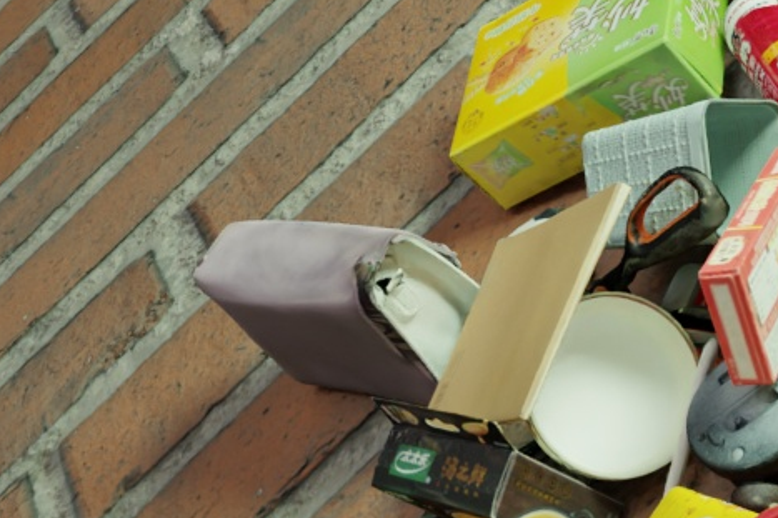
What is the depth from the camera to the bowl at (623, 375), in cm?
94.0
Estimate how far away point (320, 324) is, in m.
1.046
